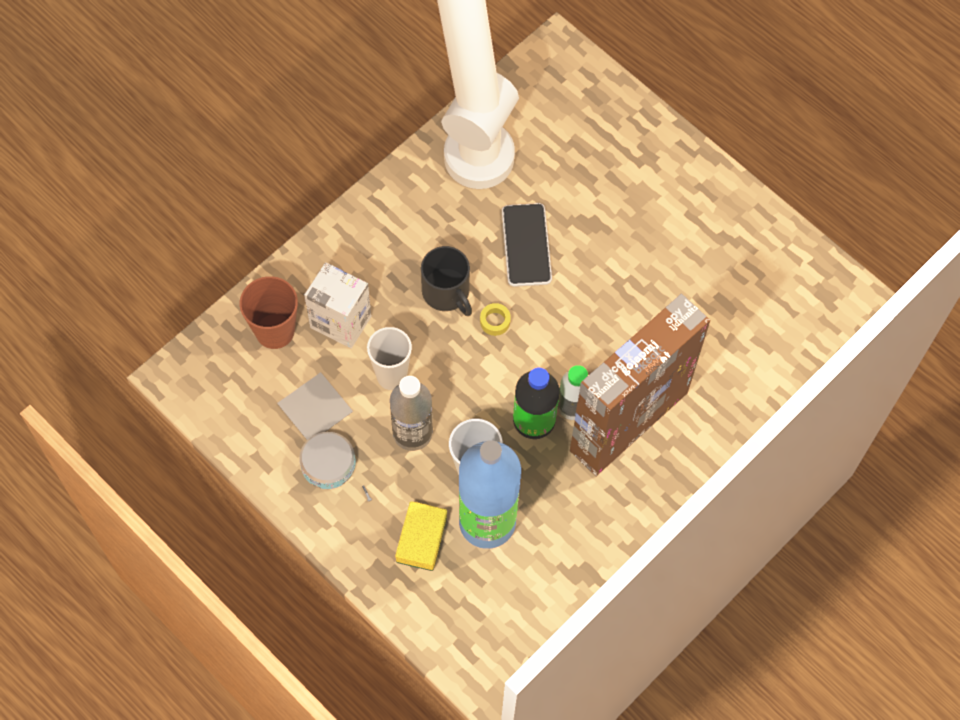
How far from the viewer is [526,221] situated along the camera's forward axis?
2945mm

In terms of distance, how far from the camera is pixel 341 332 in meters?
2.818

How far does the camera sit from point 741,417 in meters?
2.820

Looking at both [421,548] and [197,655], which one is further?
[197,655]

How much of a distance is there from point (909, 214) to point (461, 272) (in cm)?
130.7

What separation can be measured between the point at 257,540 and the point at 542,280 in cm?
92.8

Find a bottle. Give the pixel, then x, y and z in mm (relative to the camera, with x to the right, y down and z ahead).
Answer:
(411, 414), at (-102, 81, 2663)

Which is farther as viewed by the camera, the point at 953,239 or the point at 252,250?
the point at 252,250

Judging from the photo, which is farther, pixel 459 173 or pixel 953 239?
pixel 459 173

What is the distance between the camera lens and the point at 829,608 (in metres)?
3.447

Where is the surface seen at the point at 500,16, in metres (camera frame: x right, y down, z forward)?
(0.046, -0.766, 3.978)

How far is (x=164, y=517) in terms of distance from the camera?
3.504 metres

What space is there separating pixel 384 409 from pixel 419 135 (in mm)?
501

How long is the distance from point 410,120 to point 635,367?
1.472 meters

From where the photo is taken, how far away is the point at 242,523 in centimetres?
350.1

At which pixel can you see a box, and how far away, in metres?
[637,384], 2.537 metres

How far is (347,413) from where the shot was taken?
2813mm

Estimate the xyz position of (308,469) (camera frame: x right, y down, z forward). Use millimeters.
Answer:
(-263, 168, 2740)

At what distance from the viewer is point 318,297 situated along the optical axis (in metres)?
2.756
